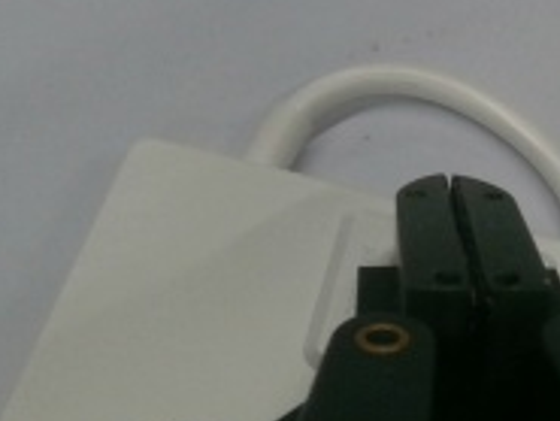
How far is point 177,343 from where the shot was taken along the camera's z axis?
110mm

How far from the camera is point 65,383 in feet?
0.358

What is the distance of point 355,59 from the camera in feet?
0.526

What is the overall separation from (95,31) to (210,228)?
7.8cm

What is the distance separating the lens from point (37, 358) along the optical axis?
111 millimetres

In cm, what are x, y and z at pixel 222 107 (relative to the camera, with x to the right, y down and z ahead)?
(-1.3, -2.4, 15.7)

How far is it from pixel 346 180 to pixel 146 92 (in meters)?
0.053

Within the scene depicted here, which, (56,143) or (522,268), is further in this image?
(56,143)

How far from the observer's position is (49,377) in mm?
110

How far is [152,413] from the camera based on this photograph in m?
0.105

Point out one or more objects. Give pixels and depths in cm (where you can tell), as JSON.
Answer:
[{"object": "power strip", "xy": [195, 289], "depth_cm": 11.3}, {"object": "cable", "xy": [452, 92]}]

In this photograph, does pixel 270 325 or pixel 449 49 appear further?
pixel 449 49

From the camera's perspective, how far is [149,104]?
0.523 feet

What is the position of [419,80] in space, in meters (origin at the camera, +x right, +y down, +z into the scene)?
(0.032, -0.030, 0.147)

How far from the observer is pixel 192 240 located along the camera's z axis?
11.7cm

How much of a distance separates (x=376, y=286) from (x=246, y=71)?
3.26 inches

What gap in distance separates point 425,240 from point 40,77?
0.375ft
